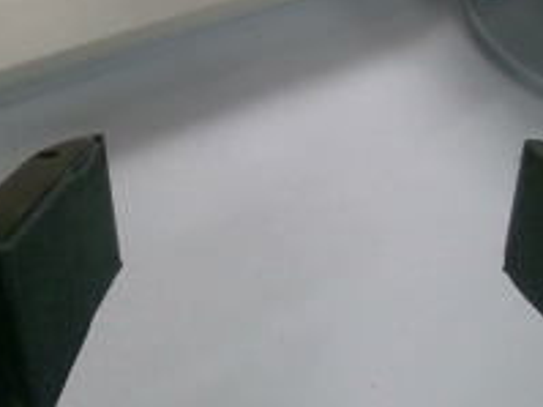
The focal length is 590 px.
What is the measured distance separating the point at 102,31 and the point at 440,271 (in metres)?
0.157

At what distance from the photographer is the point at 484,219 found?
23.4 centimetres

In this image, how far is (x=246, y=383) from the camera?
0.184 m

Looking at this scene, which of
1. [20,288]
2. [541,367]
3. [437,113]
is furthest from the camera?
[437,113]

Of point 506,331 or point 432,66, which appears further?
point 432,66

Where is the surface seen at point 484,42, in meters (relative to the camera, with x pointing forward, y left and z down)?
(0.286, -0.104, -0.079)

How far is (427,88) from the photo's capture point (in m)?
0.264

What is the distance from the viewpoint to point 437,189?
23.7 centimetres

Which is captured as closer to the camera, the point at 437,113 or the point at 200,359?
the point at 200,359

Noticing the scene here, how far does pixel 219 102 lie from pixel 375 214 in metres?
0.076

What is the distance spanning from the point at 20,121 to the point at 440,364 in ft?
0.562

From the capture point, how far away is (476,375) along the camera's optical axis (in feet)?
0.658

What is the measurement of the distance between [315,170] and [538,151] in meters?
0.134

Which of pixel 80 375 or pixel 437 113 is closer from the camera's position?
pixel 80 375

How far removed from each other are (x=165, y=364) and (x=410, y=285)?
91 mm

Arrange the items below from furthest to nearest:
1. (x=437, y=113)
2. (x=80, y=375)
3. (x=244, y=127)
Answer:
(x=437, y=113), (x=244, y=127), (x=80, y=375)

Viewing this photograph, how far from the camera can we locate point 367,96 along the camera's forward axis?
25.5cm

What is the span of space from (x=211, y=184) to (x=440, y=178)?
94mm

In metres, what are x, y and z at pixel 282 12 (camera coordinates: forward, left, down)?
(0.271, -0.005, -0.088)

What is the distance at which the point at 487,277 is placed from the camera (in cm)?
22.1

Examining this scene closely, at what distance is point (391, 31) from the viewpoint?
0.917 ft

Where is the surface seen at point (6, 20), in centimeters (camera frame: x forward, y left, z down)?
(21.9, 9.9, -6.9)

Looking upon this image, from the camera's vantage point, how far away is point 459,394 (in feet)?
0.643
